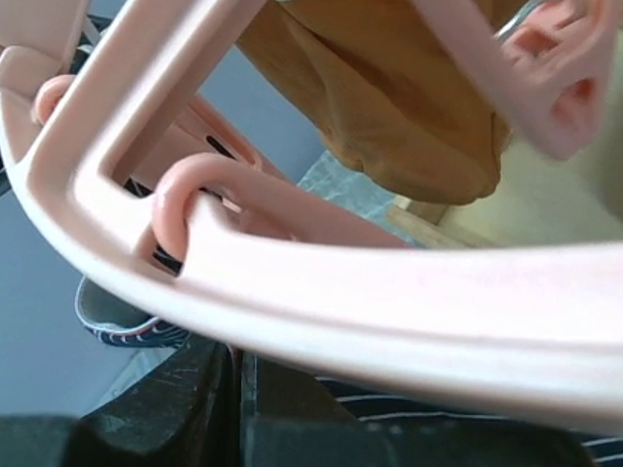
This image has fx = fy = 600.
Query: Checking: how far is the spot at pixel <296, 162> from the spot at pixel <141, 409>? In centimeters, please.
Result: Around 60.1 cm
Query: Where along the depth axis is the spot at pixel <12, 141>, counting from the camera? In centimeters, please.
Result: Around 11.1 cm
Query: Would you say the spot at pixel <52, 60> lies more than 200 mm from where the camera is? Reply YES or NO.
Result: NO
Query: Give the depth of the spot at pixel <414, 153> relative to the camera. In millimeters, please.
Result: Around 308 mm
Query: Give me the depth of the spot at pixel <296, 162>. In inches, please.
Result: Around 26.4 in
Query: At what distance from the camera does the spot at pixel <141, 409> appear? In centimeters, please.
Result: Around 7.8 cm
